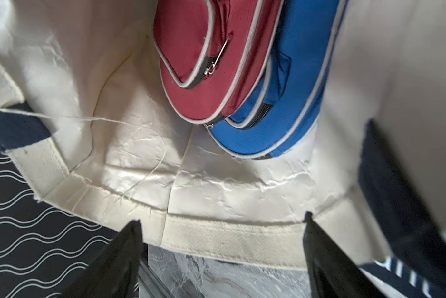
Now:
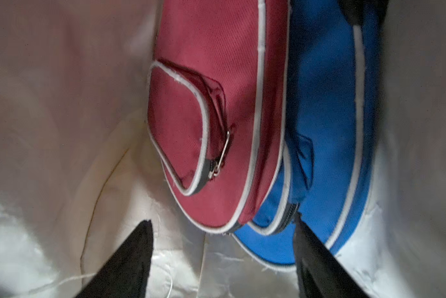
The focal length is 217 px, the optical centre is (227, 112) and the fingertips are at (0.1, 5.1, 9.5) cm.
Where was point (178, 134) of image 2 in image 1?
[182, 38]
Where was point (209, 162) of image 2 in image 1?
[208, 59]
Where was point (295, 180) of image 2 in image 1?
[271, 87]
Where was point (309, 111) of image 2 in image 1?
[293, 34]
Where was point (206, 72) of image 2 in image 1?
out of view
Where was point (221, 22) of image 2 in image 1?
out of view
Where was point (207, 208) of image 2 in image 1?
[196, 104]
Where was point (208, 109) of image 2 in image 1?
[214, 14]
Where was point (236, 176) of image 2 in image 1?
[226, 75]
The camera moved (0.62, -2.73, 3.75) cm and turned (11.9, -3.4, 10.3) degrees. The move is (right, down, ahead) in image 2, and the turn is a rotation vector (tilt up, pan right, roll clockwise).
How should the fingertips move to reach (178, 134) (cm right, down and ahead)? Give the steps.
Same point in image 1: (182, 38)
Lens distortion: small, but non-square pixels can throw off triangulation
Estimated depth ≈ 17.3 cm
Right of the camera ≈ -3.9 cm
Down from the camera ≈ 1.6 cm
From the fingertips = (right, down, depth) − fingertips = (-3.9, 1.6, 17.3) − (0.1, 5.1, 9.5) = (-4.0, -3.5, 7.8) cm
Between the fingers? no
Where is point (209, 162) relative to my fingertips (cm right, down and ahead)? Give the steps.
Same point in image 1: (208, 59)
Lens distortion: small, but non-square pixels can throw off triangulation
Estimated depth ≈ 14.0 cm
Right of the camera ≈ -1.2 cm
Down from the camera ≈ 3.0 cm
From the fingertips = (right, down, depth) − fingertips = (-1.2, 3.0, 14.0) − (0.1, 5.1, 9.5) = (-1.3, -2.1, 4.5) cm
Between the fingers? no
